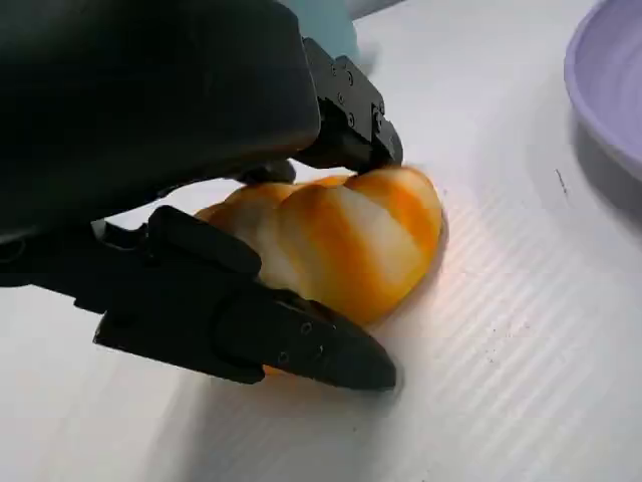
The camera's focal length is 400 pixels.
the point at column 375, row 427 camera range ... 4.4 in
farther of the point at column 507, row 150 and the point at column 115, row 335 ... the point at column 507, row 150
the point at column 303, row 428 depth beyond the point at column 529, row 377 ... 0.9 in
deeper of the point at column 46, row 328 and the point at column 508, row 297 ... the point at column 46, row 328
